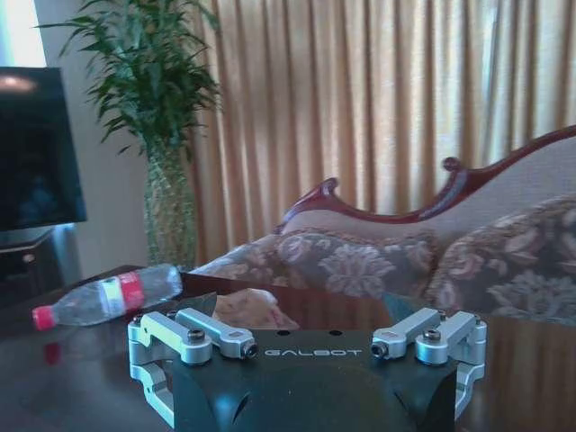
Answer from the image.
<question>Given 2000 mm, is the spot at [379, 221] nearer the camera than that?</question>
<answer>Yes</answer>
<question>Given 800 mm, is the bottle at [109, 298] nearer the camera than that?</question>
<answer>Yes</answer>
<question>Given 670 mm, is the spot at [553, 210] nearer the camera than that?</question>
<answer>No</answer>
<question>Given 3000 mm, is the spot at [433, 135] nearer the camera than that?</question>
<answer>Yes</answer>
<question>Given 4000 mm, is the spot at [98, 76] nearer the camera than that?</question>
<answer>Yes</answer>
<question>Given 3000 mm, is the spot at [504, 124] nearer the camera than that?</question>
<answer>Yes</answer>
